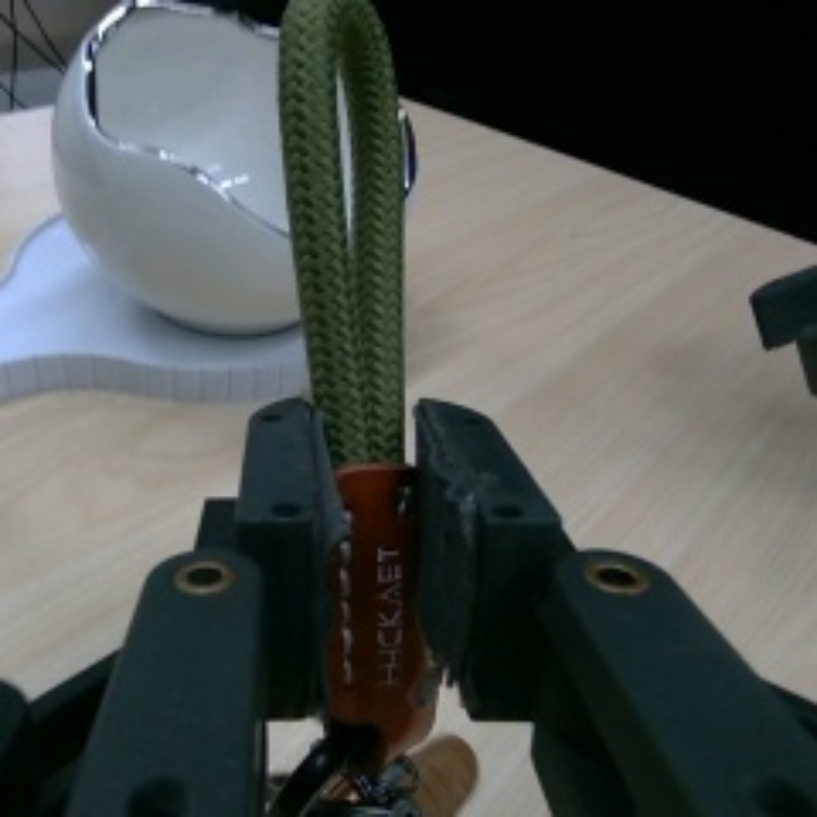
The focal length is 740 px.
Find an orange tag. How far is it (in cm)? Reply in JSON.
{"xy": [379, 662], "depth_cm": 9.1}
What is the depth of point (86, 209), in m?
0.245
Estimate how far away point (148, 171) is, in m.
0.225
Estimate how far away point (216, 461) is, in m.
0.256
